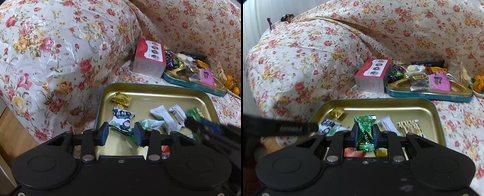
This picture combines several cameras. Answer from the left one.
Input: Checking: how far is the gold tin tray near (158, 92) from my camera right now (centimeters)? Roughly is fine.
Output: 30 centimeters
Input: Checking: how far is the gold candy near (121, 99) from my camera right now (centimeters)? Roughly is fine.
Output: 27 centimeters
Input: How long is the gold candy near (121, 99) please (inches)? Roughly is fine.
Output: 2 inches
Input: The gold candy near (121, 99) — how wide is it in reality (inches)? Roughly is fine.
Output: 1 inch
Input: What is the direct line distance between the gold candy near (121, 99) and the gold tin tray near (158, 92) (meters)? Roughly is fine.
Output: 0.11 meters
